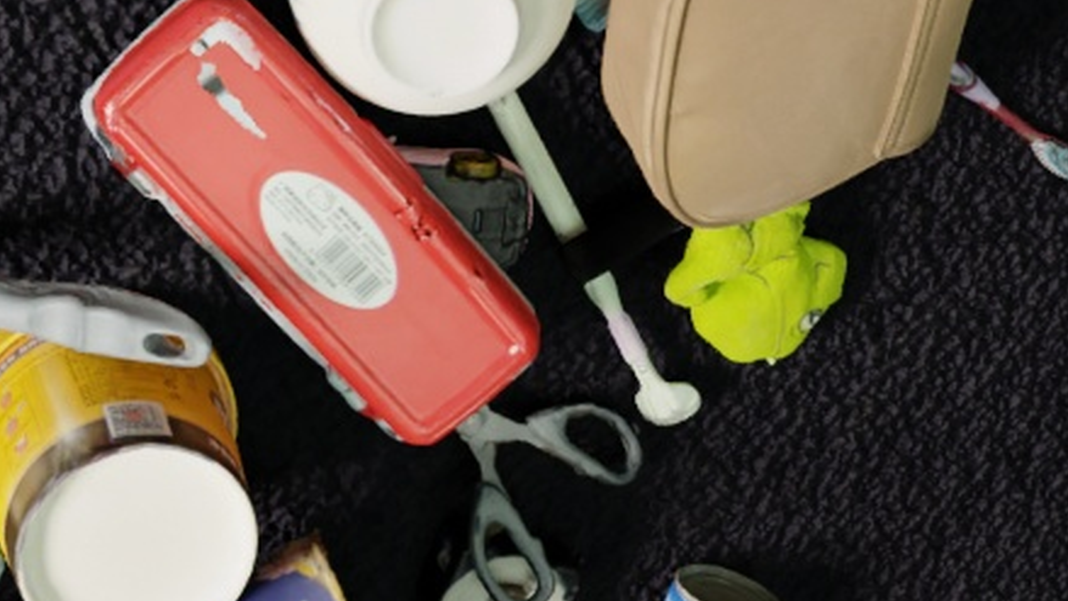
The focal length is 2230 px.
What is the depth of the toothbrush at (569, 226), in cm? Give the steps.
Opposite edges: (488, 106), (680, 422)
True size parallel to the image plane ≈ 16.0 cm
Size in pixels = √((680 - 488)² + (422 - 106)²) = 370 px
Depth = focal length · true size / size in pixels = 2230 · 16.0 / 370 = 96.4 cm
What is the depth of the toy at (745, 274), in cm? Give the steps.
Opposite edges: (684, 310), (806, 205)
True size parallel to the image plane ≈ 7.0 cm
Size in pixels = √((806 - 684)² + (310 - 205)²) = 161 px
Depth = focal length · true size / size in pixels = 2230 · 7.0 / 161 = 97.0 cm
